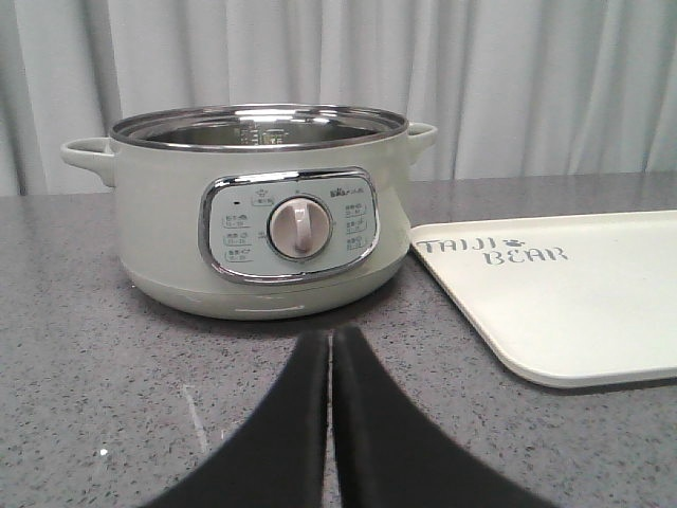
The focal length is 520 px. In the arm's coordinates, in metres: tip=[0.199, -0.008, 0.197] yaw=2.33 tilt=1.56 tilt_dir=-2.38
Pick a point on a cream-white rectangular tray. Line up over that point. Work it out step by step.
Cream-white rectangular tray: pixel (569, 296)
Spot straight below the gripper: below the picture
Gap right in the picture ≈ 0.193 m
Gap up in the picture ≈ 0.259 m
Picture right, in the arm's axes = (cos(yaw), sin(yaw)) = (cos(2.33), sin(2.33)) = (-0.688, 0.725)
Picture up, in the arm's axes = (-sin(yaw), cos(yaw)) = (-0.725, -0.688)
Move = gap right × picture right + gap up × picture up = 0.193 × (-0.688, 0.725) + 0.259 × (-0.725, -0.688) = (-0.321, -0.038) m
Target = tip + move = (0.199, -0.008) + (-0.321, -0.038) = (-0.122, -0.046) m
Distance to move = √((-0.321)² + (-0.038)²) = 0.323 m
Lined up already (within 0.02 m)? 0.323 ≥ 0.02, so no
